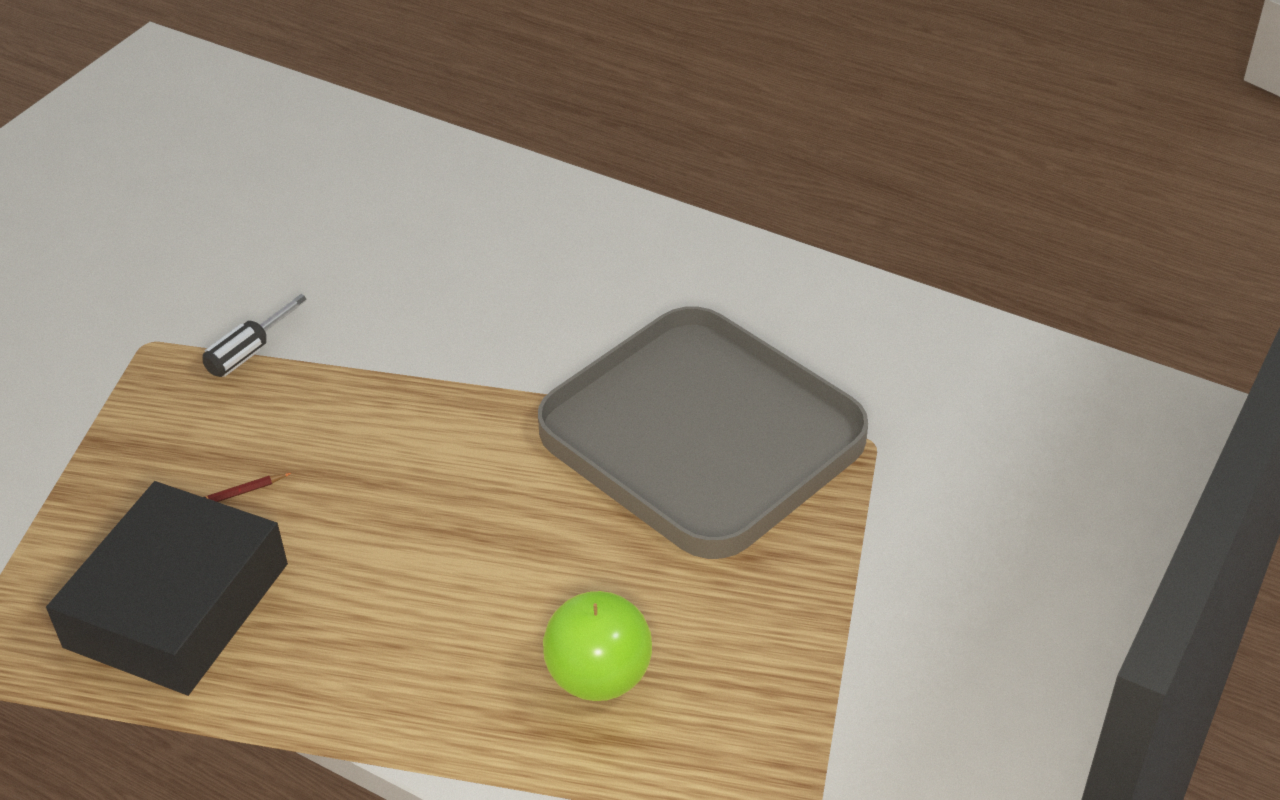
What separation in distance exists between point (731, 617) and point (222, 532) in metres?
0.371

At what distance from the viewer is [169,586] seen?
1.214 metres

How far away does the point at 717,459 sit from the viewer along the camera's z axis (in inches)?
53.29

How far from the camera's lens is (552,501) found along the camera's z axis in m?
1.329

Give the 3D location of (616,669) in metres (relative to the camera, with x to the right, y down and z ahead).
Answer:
(-0.016, 0.179, 1.154)

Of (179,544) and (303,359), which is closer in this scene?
(179,544)

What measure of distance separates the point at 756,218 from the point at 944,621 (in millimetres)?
1453

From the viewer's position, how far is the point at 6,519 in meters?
1.327

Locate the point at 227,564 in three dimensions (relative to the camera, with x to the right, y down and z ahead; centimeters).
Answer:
(-29.2, 11.6, 122.7)

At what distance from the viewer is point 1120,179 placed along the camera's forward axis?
2.679 meters

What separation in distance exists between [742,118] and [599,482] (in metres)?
1.581

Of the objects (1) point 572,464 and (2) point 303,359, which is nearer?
(1) point 572,464

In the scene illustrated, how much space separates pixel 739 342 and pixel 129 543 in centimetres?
51.4

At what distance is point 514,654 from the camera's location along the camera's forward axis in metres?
1.226

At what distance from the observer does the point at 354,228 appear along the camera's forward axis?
61.90 inches

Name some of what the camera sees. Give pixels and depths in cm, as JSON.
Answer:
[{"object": "screwdriver", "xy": [243, 341], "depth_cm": 143.3}]

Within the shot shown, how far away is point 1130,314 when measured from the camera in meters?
2.456

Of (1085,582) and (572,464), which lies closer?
(1085,582)
